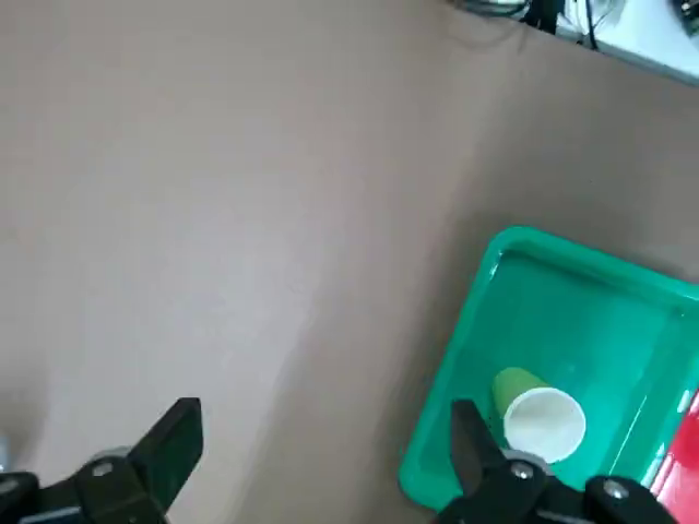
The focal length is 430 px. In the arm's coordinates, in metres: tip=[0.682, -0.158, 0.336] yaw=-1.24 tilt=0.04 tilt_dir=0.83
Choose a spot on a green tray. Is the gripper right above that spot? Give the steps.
Green tray: pixel (481, 329)
Where the gripper would land: (354, 286)
Gap right in the picture ≈ 0.144 m
Gap up in the picture ≈ -0.048 m
Picture right, in the arm's axes = (cos(yaw), sin(yaw)) = (cos(-1.24), sin(-1.24)) = (0.325, -0.946)
Picture up, in the arm's axes = (-sin(yaw), cos(yaw)) = (0.946, 0.325)
Move = gap right × picture right + gap up × picture up = 0.144 × (0.325, -0.946) + (-0.048) × (0.946, 0.325) = (0.001, -0.152) m
New position = tip + move = (0.682, -0.158) + (0.001, -0.152) = (0.683, -0.310) m
Distance to move = √(0.001² + (-0.152)²) = 0.152 m
Lined up (within 0.02 m)? 0.152 ≥ 0.02, so no
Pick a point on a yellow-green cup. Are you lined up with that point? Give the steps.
Yellow-green cup: pixel (537, 419)
Where the gripper would land: (354, 286)
Gap right in the picture ≈ 0.176 m
Gap up in the picture ≈ -0.114 m
Picture right, in the arm's axes = (cos(yaw), sin(yaw)) = (cos(-1.24), sin(-1.24)) = (0.325, -0.946)
Picture up, in the arm's axes = (-sin(yaw), cos(yaw)) = (0.946, 0.325)
Move = gap right × picture right + gap up × picture up = 0.176 × (0.325, -0.946) + (-0.114) × (0.946, 0.325) = (-0.051, -0.204) m
New position = tip + move = (0.682, -0.158) + (-0.051, -0.204) = (0.631, -0.362) m
Distance to move = √((-0.051)² + (-0.204)²) = 0.210 m
Lined up (within 0.02 m)? 0.210 ≥ 0.02, so no
